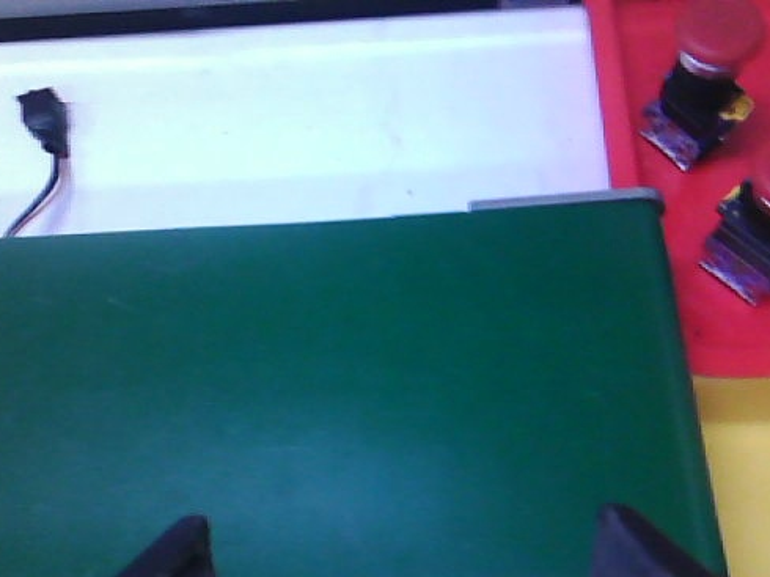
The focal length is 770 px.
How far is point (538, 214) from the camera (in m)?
0.313
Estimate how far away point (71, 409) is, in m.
0.297
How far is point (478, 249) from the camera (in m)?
0.310
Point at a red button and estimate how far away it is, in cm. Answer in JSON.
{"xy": [720, 32], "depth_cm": 32.9}
